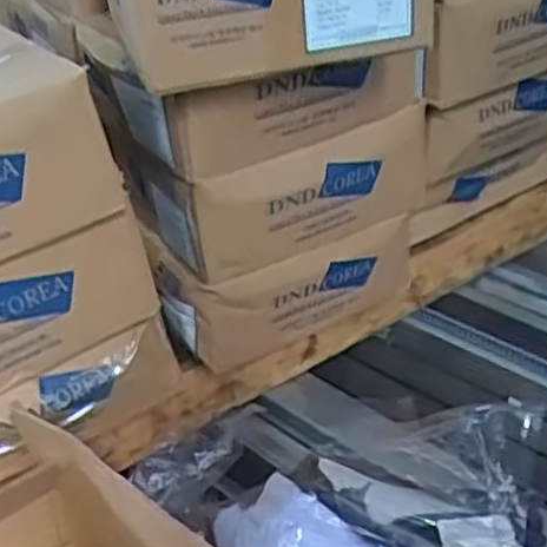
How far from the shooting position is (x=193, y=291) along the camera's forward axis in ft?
3.126

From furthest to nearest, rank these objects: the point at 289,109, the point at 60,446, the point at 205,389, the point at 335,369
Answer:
1. the point at 335,369
2. the point at 205,389
3. the point at 289,109
4. the point at 60,446

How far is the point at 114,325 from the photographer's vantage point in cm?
86.1

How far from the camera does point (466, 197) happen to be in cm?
121.0

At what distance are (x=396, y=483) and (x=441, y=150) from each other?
43.4cm

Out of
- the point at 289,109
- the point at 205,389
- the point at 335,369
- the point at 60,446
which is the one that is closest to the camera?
the point at 60,446

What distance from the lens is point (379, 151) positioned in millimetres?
1009

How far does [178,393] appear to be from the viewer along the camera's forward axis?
0.996 metres

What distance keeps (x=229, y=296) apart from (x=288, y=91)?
0.236 m

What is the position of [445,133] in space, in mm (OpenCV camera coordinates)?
(213, -173, 1068)

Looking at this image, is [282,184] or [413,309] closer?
[282,184]

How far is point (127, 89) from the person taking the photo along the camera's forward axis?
882 mm

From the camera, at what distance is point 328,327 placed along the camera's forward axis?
1087 mm

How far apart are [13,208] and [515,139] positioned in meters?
0.704

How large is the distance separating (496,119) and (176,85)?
0.493m

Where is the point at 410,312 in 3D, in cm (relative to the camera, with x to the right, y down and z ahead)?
(19.6, 5.6, 121.9)

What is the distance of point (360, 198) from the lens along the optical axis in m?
0.965

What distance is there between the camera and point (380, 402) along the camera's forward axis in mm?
1093

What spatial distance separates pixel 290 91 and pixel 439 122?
0.256 meters

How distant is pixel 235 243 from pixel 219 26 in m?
0.251

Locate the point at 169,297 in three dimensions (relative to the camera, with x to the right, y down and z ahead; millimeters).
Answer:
(-120, 28, 981)

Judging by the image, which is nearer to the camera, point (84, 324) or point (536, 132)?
point (84, 324)

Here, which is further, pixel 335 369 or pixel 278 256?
pixel 335 369
